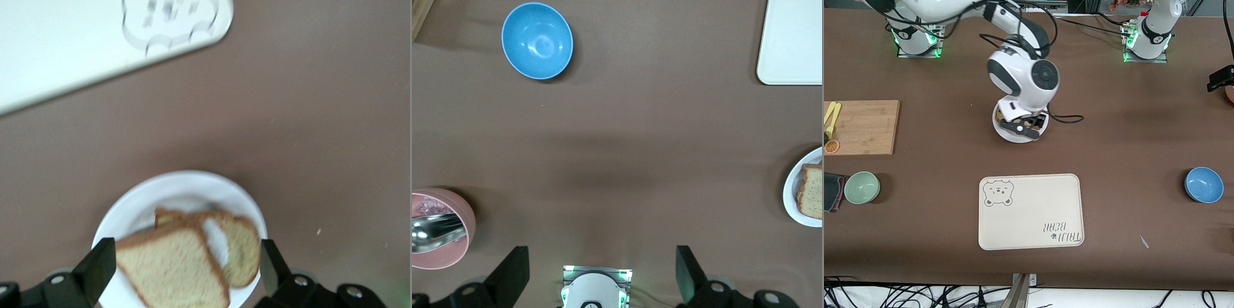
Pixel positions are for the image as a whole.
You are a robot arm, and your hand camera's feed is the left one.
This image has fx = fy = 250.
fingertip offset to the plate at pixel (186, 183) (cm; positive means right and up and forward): [-1.3, +0.9, +14.4]
